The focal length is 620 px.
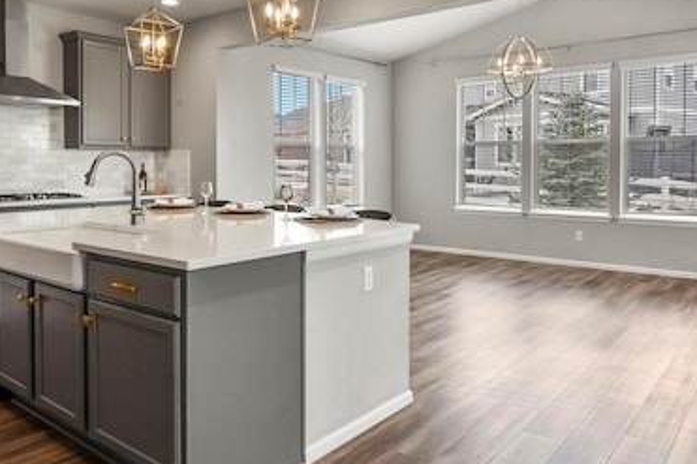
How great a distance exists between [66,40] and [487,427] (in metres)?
4.93

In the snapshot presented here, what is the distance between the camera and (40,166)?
5.51 meters

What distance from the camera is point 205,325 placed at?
6.86 feet

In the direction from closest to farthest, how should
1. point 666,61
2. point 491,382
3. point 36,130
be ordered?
point 491,382
point 36,130
point 666,61

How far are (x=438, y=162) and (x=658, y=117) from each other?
2637mm

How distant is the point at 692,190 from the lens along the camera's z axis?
7.11 meters

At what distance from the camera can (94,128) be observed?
5.59 metres

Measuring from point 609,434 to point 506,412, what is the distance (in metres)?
0.45

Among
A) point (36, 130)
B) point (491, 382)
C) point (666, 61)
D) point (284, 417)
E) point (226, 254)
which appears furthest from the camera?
point (666, 61)

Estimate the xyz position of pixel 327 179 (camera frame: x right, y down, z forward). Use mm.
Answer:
(-295, -700, 8059)

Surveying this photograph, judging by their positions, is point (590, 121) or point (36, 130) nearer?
point (36, 130)

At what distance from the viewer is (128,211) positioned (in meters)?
3.46

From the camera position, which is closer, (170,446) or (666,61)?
(170,446)

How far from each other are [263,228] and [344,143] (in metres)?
5.60

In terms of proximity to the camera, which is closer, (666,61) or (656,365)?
(656,365)

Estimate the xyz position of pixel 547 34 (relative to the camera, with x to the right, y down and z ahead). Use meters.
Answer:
(2.38, -2.41, 7.65)

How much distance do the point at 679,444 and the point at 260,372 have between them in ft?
6.34

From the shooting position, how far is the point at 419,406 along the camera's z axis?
3.26 meters

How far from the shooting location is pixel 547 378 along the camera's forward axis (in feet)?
12.5

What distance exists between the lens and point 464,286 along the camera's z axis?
6360 mm

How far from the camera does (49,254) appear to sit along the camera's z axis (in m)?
2.44

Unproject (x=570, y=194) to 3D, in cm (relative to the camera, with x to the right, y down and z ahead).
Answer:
(262, -48, 782)

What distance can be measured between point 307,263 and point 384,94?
6.72 meters
